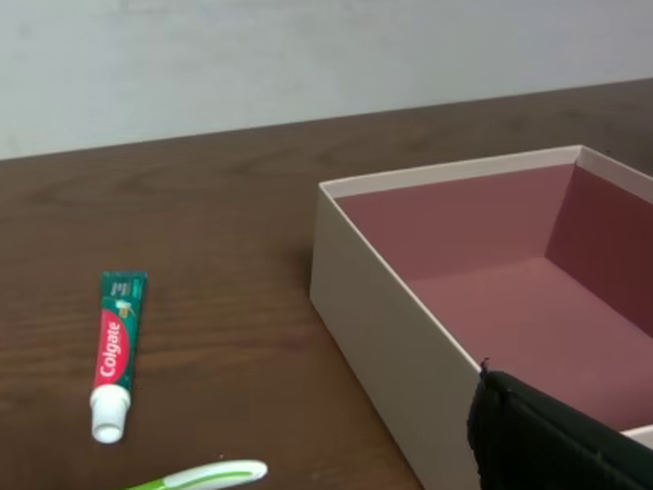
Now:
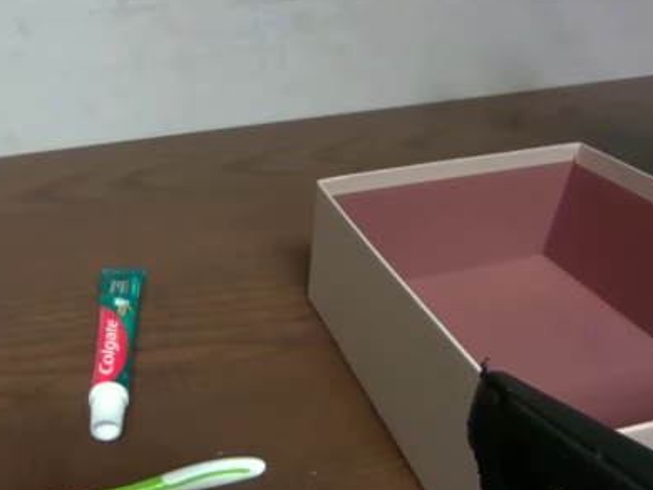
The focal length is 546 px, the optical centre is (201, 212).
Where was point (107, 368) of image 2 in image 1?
[109, 371]
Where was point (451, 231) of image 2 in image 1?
[452, 234]
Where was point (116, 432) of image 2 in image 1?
[117, 435]
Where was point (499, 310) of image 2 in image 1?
[501, 312]
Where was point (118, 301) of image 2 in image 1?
[119, 304]
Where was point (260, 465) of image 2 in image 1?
[262, 468]
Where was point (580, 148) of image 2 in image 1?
[581, 150]
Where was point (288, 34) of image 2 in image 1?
[289, 37]
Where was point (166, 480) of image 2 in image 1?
[168, 483]
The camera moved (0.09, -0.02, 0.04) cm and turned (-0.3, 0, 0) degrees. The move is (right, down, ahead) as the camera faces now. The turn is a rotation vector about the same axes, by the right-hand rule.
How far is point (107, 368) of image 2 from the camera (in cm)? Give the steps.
Same point in image 1: (109, 371)
Lens distortion: small
With the camera's turn undone = (109, 371) rotated by (0.3, 0, 0) degrees = (109, 368)
Shift in x = 109 - 107 = 2 px, too small to triangulate
Depth by eye ~ 29.9 cm
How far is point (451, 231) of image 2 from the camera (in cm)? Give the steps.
Same point in image 1: (452, 234)
Lens distortion: small
With the camera's turn undone = (452, 234) rotated by (0.3, 0, 0) degrees = (452, 231)
Shift in x = 452 - 451 = 1 px, too small to triangulate
Depth by eye ~ 37.2 cm
